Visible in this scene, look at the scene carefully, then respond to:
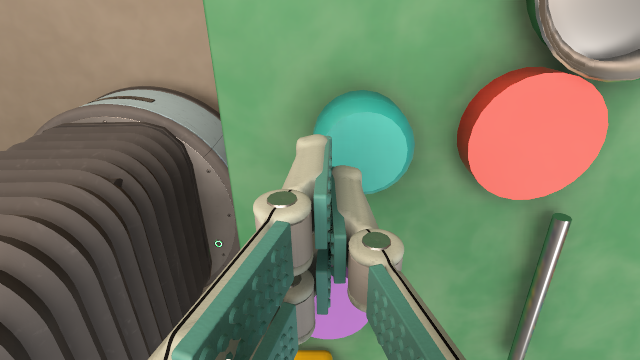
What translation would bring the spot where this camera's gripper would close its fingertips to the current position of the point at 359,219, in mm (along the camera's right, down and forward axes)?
(8, 2, -26)

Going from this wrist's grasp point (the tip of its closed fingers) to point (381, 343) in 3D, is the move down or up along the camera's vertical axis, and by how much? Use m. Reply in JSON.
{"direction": "down", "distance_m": 0.030}

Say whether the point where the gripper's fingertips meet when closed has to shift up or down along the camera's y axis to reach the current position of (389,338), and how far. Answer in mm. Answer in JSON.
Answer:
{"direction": "down", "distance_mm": 26}

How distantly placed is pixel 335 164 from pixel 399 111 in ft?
0.14

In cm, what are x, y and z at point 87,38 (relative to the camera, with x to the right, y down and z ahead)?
(-56.5, -34.4, 86.1)

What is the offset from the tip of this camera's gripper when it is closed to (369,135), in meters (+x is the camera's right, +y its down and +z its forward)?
(0.021, -0.032, 0.044)

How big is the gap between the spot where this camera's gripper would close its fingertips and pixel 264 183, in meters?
0.10

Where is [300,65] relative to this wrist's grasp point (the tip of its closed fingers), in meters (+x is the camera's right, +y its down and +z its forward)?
(-0.014, -0.070, 0.055)

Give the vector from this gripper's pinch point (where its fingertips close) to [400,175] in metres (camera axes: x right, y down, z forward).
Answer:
(0.039, -0.012, 0.058)

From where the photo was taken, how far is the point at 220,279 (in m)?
0.07

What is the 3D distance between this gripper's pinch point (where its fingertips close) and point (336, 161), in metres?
0.05

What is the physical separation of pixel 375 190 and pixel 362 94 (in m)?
0.05

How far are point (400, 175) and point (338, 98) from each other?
0.173 ft

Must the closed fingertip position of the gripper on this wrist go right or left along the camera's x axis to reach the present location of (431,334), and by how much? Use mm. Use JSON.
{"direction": "right", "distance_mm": 18}

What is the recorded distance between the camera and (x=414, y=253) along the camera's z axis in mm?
241

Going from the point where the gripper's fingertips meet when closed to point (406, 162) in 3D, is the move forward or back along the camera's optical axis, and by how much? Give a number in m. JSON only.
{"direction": "forward", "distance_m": 0.052}

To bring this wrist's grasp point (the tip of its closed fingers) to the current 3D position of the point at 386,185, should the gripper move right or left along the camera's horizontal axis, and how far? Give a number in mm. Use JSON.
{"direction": "right", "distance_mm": 32}

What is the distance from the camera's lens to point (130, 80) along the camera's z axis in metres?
0.90

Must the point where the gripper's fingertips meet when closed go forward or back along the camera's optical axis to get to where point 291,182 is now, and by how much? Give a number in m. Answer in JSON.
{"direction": "back", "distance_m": 0.031}

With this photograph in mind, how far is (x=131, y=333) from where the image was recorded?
1.688ft
